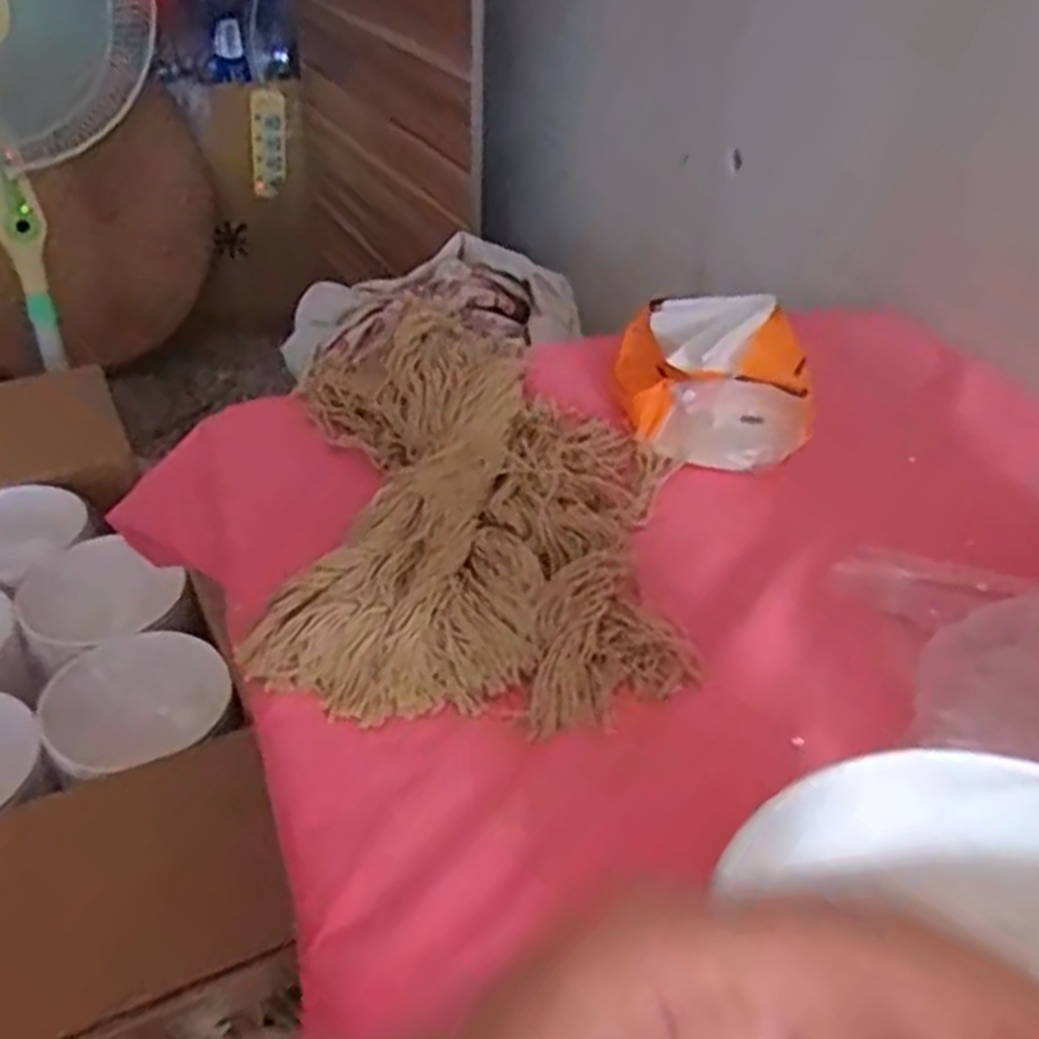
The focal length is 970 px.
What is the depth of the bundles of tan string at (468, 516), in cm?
58.2
